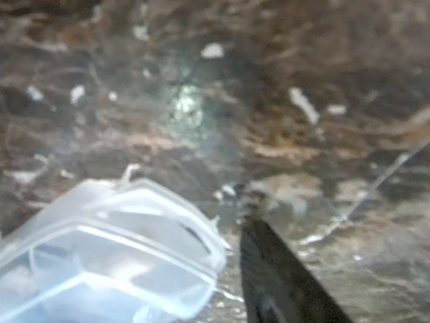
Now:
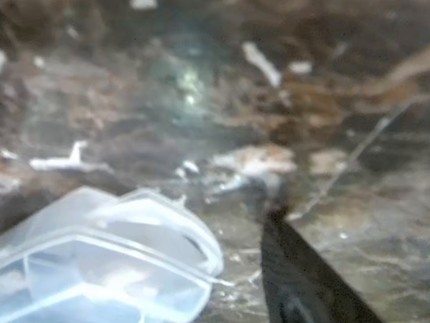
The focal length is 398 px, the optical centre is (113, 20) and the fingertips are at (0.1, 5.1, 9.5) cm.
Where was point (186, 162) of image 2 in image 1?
[225, 187]
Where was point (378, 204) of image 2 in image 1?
[392, 229]
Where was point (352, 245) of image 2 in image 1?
[365, 266]
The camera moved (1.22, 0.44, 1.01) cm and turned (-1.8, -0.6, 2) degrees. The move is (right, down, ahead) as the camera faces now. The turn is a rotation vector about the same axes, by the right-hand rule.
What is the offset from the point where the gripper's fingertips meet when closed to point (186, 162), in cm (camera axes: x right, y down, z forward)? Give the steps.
Match in image 1: (225, 187)
Lens distortion: small
With the camera's turn undone = (225, 187) rotated by (1.8, 0.6, -2) degrees = (234, 169)
Parallax in x = 234 − 186 = 48 px
Pixels from centre = 234 − 113 = 121 px
Depth = (focal length × move right − pixels from centre × move ahead) / parallax = (398 × 1.22 − 121 × 1.01) / 48 = (485.56 − 122.21) / 48 = 363.35 / 48 = 7.6 cm
Right of the camera ≈ 1.4 cm
Down from the camera ≈ 2.5 cm
From the fingertips = (right, down, depth) − fingertips = (1.4, 2.5, 7.6) − (0.1, 5.1, 9.5) = (1.3, -2.6, -1.9) cm
Between the fingers? no
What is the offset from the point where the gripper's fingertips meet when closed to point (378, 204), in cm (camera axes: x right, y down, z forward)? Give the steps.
Match in image 1: (392, 229)
Lens distortion: small
With the camera's turn undone = (392, 229) rotated by (1.8, 0.6, -2) degrees = (401, 205)
Parallax in x = 401 − 378 = 23 px
Pixels from centre = 401 − 113 = 288 px
Depth = (focal length × move right − pixels from centre × move ahead) / parallax = (398 × 1.22 − 288 × 1.01) / 23 = (485.56 − 290.88) / 23 = 194.68 / 23 = 8.5 cm
Right of the camera ≈ 5.6 cm
Down from the camera ≈ 3.7 cm
From the fingertips = (right, down, depth) − fingertips = (5.6, 3.7, 8.5) − (0.1, 5.1, 9.5) = (5.5, -1.4, -1.0) cm
Between the fingers? no
